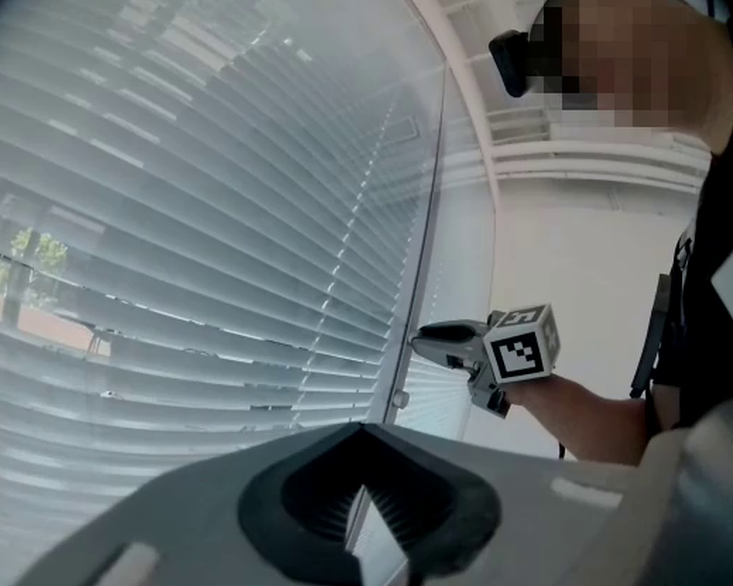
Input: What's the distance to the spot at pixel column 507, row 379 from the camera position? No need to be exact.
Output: 22 centimetres
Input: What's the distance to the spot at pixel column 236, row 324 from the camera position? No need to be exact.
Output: 17 centimetres
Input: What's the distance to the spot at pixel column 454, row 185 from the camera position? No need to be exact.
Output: 61 centimetres
